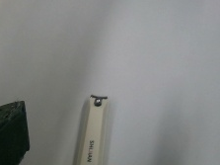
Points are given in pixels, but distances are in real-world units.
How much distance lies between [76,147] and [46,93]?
42 millimetres

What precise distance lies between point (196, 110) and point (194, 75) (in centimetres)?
2.6

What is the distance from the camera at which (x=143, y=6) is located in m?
0.18

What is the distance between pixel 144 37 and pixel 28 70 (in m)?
0.09

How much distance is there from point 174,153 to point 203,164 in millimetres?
19

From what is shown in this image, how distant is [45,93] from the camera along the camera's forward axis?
0.14m

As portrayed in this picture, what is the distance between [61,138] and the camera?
0.13 meters

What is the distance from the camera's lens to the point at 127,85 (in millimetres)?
149

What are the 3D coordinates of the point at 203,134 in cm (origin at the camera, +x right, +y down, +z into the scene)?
(6.1, 3.4, 13.5)

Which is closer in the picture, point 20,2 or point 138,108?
point 138,108

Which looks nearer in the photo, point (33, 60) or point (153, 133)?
point (153, 133)

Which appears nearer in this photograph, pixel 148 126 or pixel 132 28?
pixel 148 126

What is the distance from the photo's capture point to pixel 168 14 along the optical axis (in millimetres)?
176

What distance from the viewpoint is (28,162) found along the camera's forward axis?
126mm

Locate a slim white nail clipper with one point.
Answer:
(92, 159)

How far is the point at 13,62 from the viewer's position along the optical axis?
0.15m

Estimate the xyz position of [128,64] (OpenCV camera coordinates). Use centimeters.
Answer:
(1.4, -1.3, 15.6)

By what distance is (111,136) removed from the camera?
134mm
